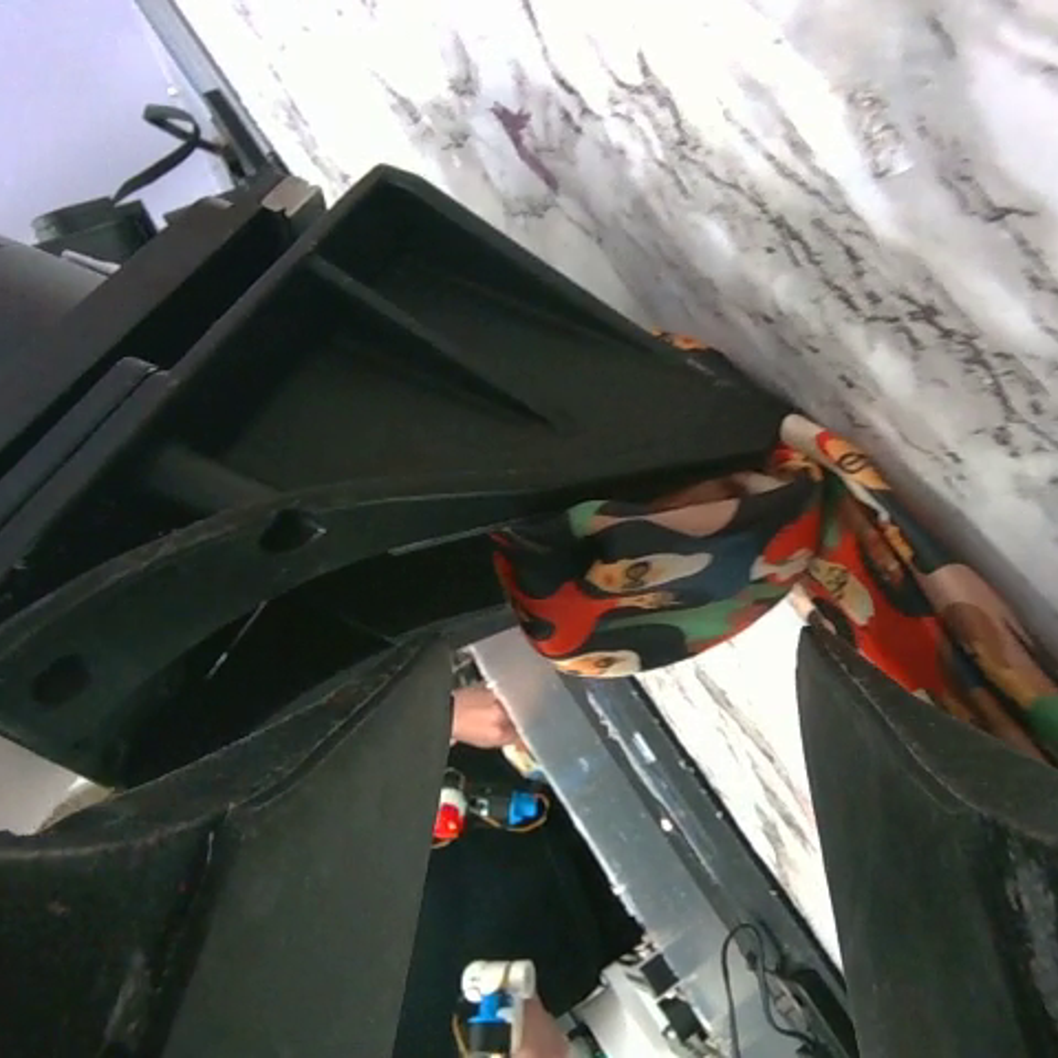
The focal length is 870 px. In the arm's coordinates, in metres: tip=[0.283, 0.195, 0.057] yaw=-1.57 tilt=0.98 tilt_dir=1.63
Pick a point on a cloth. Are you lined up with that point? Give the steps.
Cloth: at (620, 589)
Where the gripper would land if lowered vertically: (823, 528)
Gap right in the picture ≈ -0.003 m
Gap up in the picture ≈ 0.012 m, ignoring height (the point only appears below the landing spot because of the viewpoint)
Picture right, in the arm's axes = (cos(yaw), sin(yaw)) = (cos(-1.57), sin(-1.57)) = (0.001, -1.000)
Picture up, in the arm's axes = (-sin(yaw), cos(yaw)) = (1.000, 0.001)
Move = gap right * picture right + gap up * picture up = -0.003 * (0.001, -1.000) + 0.012 * (1.000, 0.001) = (0.012, 0.003) m
New position = tip + move = (0.283, 0.195) + (0.012, 0.003) = (0.295, 0.198) m
Distance to move = sqrt(0.012^2 + 0.003^2) = 0.012 m
Lined up (within 0.02 m)? 0.012 < 0.02, so yes
